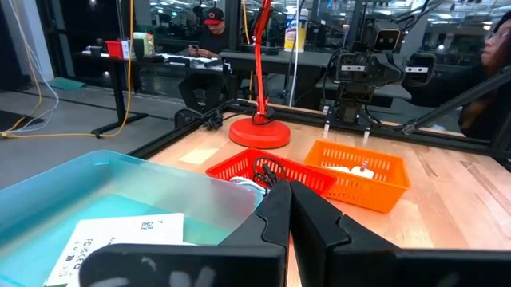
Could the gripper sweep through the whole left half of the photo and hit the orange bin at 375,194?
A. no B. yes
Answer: A. no
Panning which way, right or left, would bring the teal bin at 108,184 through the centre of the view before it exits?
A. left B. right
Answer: A. left
